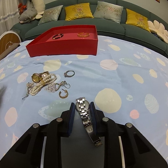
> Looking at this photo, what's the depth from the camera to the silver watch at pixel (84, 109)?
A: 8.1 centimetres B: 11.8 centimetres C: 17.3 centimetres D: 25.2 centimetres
B
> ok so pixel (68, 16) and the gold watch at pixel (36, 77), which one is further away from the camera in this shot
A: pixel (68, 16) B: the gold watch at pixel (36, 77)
A
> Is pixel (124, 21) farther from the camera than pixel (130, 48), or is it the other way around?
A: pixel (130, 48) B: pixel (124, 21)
B
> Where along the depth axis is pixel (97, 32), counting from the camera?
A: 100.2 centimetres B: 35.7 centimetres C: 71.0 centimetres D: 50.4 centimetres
C
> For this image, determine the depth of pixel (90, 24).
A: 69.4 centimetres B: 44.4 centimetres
A
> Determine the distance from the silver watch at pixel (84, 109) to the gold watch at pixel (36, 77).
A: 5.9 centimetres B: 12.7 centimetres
B
